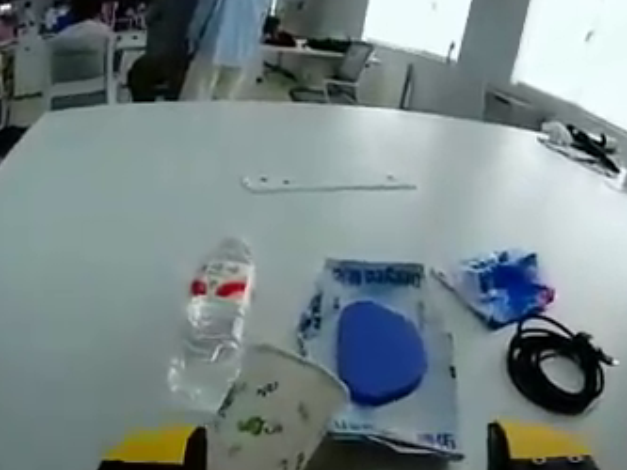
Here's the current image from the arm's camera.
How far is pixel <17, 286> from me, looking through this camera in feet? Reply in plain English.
Roughly 1.1 feet.
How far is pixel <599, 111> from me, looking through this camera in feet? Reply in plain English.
Roughly 6.8 feet.
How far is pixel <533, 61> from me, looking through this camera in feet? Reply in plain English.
Roughly 8.2 feet.
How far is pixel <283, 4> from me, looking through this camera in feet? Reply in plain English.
Roughly 20.2 feet.
